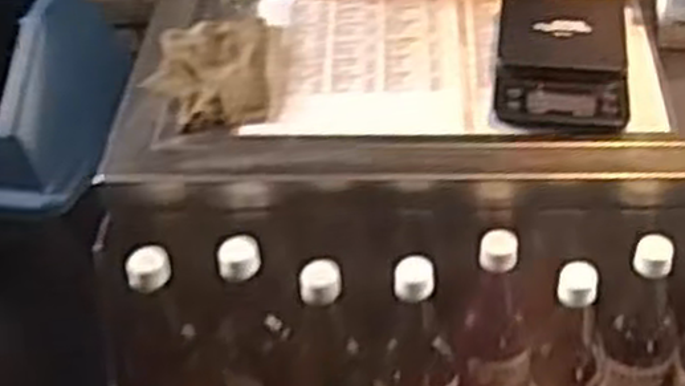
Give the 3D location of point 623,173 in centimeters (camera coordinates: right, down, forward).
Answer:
(26.0, -1.9, 93.3)

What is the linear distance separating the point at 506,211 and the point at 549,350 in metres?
0.136

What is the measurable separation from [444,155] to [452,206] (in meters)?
0.051

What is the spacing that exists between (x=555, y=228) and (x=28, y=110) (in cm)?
66.0

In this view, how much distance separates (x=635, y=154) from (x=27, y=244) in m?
0.977

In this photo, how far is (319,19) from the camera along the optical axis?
1.081 metres

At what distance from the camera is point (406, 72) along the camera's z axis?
1001 mm

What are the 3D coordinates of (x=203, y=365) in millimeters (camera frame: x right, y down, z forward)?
(-130, 163, 987)

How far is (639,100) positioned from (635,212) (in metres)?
0.105

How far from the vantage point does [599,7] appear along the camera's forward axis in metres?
1.021

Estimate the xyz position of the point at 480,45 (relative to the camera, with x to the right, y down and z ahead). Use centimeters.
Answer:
(13.9, -14.7, 102.5)

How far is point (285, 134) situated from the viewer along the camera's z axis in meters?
0.953

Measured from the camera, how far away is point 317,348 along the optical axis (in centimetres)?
93.0

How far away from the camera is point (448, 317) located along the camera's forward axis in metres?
0.969

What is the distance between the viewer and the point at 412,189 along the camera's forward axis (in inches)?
38.19

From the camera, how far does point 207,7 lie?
1.080m

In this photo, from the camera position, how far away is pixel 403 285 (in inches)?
34.53
